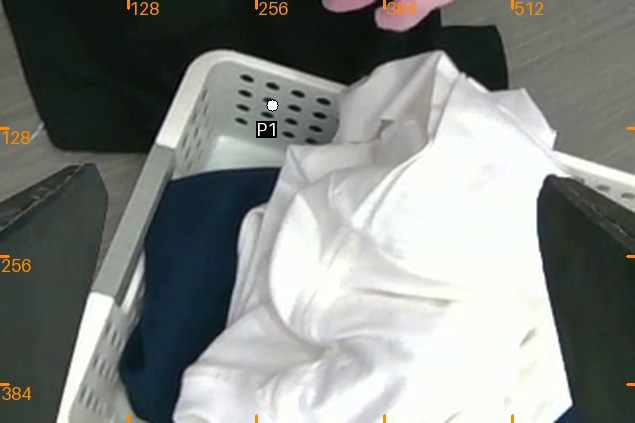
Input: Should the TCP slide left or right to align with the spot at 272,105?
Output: In this image, the spot at 272,105 sits on the gripper's left.
